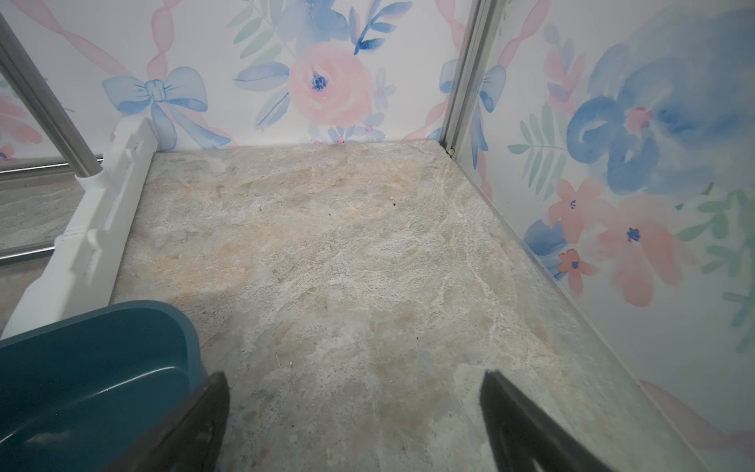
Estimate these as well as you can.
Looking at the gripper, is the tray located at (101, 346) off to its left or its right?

Left, judging by the image.

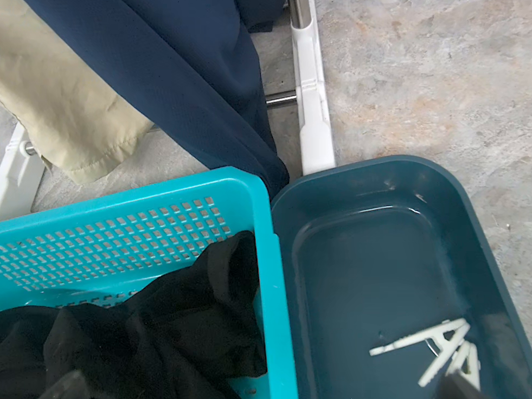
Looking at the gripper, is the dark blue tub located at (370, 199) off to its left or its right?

Right, judging by the image.

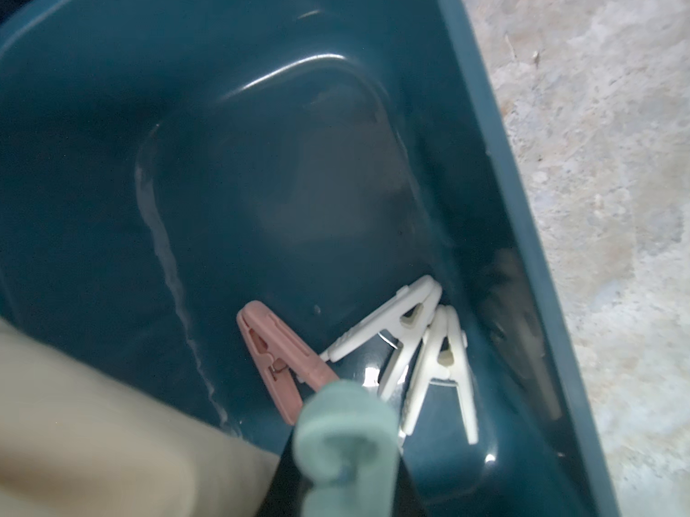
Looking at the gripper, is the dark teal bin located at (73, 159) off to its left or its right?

Left, judging by the image.

